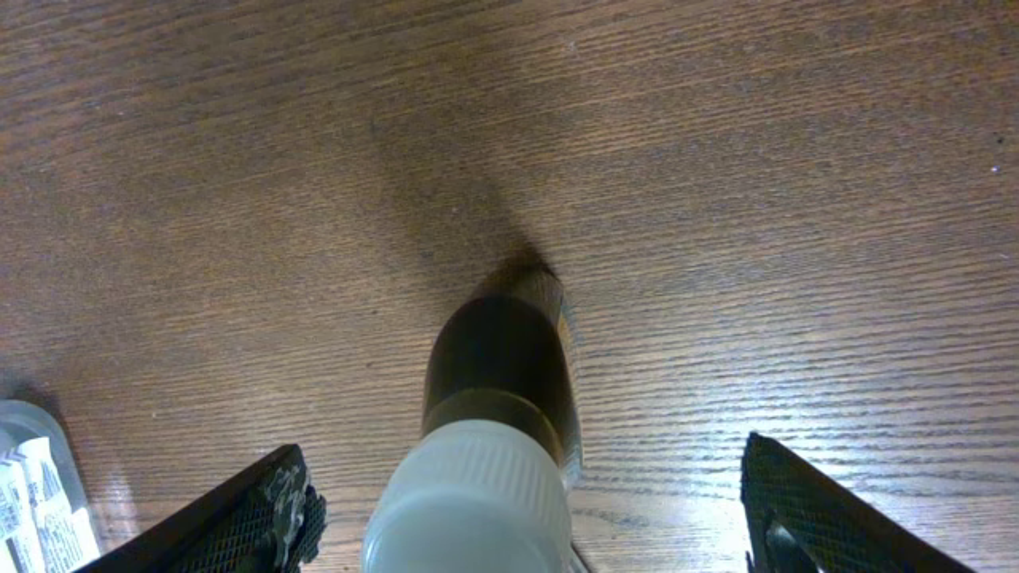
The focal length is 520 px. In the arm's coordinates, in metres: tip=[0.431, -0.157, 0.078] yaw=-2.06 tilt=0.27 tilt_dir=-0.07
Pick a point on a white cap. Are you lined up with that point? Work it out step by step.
White cap: at (472, 511)
Spot straight below the gripper: (503, 474)
Error right in the image ≈ -0.002 m
Error up in the image ≈ 0.009 m, ignoring height (the point only appears below the landing spot because of the viewpoint)
Image right, in the arm's axes = (cos(yaw), sin(yaw)) = (cos(-2.06), sin(-2.06)) = (-0.470, -0.883)
Image up, in the arm's axes = (-sin(yaw), cos(yaw)) = (0.883, -0.470)
Move = error right × image right + error up × image up = -0.002 × (-0.470, -0.883) + 0.009 × (0.883, -0.470) = (0.009, -0.002) m
Goal = tip + move = (0.431, -0.157) + (0.009, -0.002) = (0.440, -0.159) m
Distance to move = √(0.009² + (-0.002)²) = 0.009 m
Lined up (within 0.02 m)? 0.009 < 0.02, so yes
